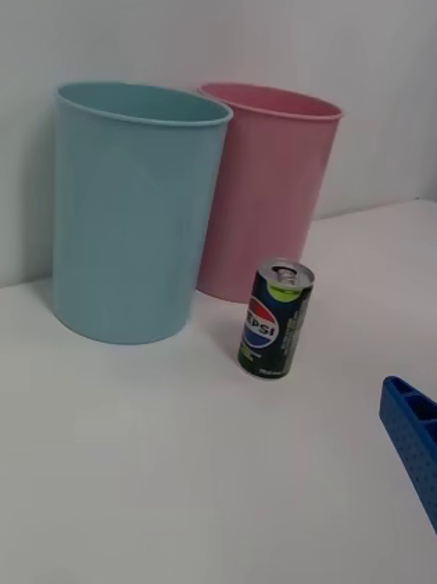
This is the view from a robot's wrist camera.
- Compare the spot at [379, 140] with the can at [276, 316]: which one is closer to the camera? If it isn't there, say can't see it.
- the can at [276, 316]
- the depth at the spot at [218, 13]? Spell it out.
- fifty-nine centimetres
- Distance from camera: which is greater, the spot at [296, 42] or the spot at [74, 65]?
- the spot at [296, 42]
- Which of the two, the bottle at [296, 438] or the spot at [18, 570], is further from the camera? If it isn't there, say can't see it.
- can't see it
